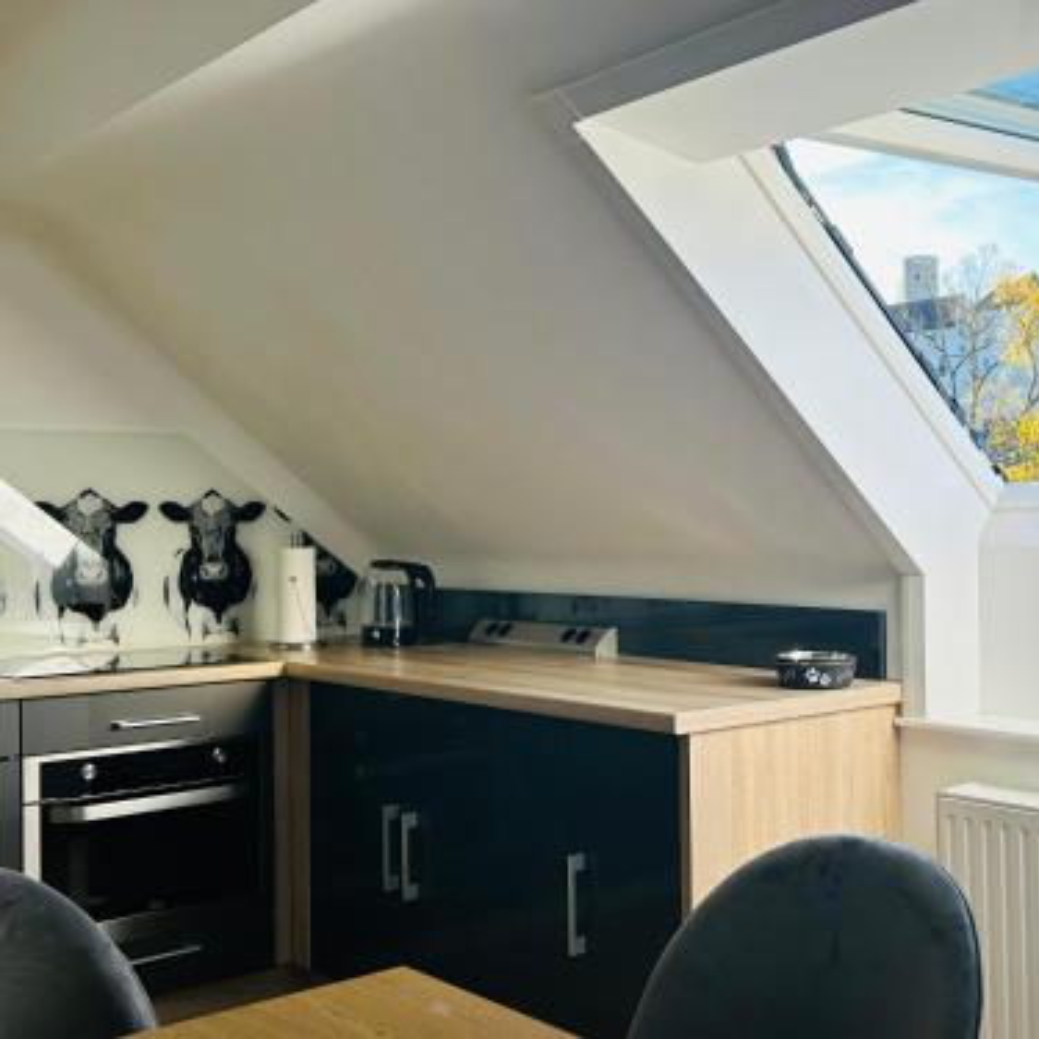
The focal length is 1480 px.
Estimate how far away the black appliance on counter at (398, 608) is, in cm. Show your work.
Endpoints: (397, 559), (397, 646)
Physical size ≈ 24.2 cm
Apparent size = 646 − 559 = 87 px
Depth = focal length × physical size / apparent size = 1480 × 24.2 / 87 = 411.7 cm
